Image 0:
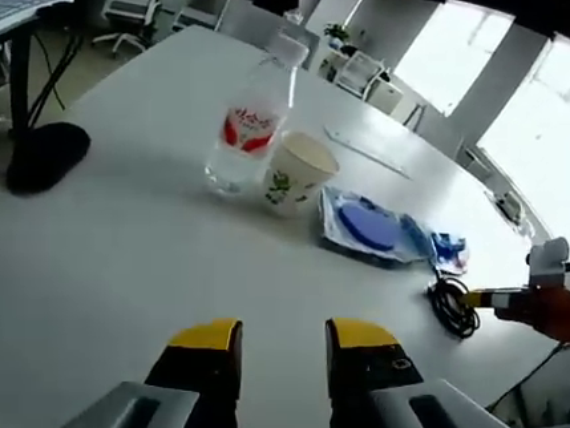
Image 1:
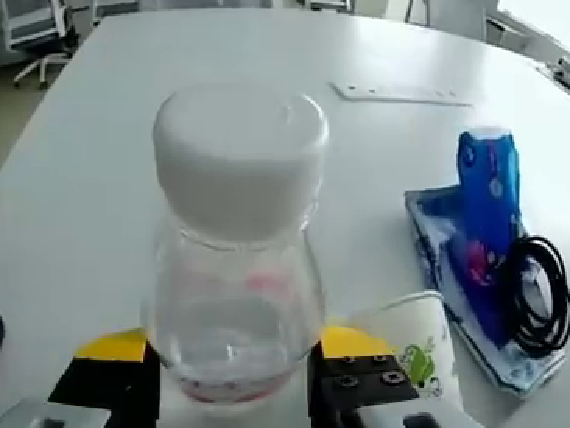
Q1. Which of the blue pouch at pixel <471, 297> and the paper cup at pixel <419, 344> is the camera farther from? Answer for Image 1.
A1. blue pouch

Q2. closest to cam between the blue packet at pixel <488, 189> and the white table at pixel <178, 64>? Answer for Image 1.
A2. blue packet

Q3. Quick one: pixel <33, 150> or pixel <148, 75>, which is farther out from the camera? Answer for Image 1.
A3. pixel <148, 75>

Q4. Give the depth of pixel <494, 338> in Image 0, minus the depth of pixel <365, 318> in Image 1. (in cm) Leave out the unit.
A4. 20.3

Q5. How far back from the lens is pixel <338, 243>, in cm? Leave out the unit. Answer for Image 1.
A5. 26.3

